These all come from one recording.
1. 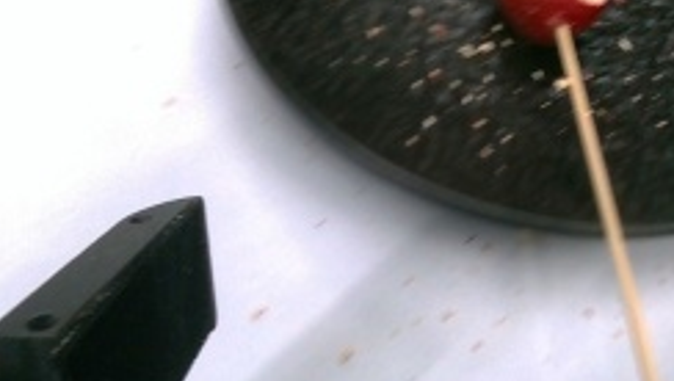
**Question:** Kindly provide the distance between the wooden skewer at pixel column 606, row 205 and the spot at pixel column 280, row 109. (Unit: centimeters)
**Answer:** 9.5 cm

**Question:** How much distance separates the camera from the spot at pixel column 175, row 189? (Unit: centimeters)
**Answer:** 16.8 cm

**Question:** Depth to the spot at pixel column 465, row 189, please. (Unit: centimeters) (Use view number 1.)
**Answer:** 14.0 cm

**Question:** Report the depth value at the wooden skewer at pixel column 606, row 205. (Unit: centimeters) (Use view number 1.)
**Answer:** 13.7 cm

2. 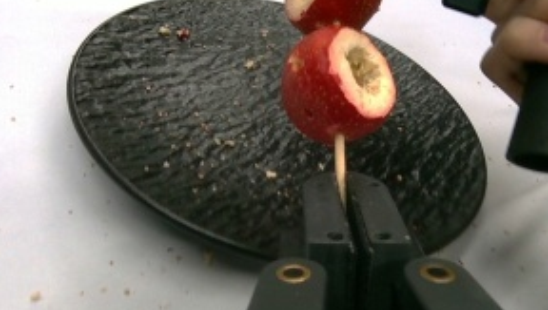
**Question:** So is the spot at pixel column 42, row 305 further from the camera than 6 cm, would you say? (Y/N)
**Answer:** Y

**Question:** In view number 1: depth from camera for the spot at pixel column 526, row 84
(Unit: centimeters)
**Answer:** 16.8 cm

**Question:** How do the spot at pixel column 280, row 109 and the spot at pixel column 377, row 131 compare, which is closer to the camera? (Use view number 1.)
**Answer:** the spot at pixel column 377, row 131

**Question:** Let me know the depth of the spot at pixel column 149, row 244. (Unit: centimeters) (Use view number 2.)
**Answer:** 15.6 cm

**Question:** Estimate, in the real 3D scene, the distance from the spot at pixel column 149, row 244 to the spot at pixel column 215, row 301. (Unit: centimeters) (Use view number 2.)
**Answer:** 3.4 cm

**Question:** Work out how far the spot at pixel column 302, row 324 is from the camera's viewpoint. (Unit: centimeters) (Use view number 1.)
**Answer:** 15.0 cm

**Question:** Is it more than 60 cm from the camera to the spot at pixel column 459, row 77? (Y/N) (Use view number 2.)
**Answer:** N

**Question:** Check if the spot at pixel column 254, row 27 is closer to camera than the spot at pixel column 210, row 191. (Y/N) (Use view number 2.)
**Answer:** N

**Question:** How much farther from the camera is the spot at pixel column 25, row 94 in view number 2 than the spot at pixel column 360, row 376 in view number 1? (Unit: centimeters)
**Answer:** 5.8 cm

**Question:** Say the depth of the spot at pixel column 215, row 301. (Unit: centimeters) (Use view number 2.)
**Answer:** 14.5 cm

